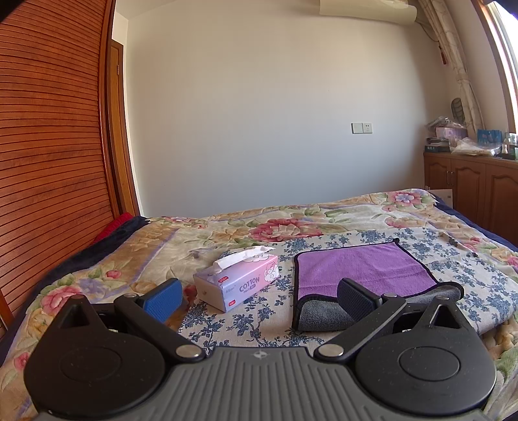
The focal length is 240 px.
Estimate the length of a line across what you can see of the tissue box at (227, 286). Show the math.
Real span ≈ 17.3 cm
Opposite edges: (197, 294), (279, 273)
Apparent span = √((279 - 197)² + (294 - 273)²) = 85 px
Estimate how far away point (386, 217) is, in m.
0.861
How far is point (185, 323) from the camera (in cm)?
38.0
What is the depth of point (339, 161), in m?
1.771
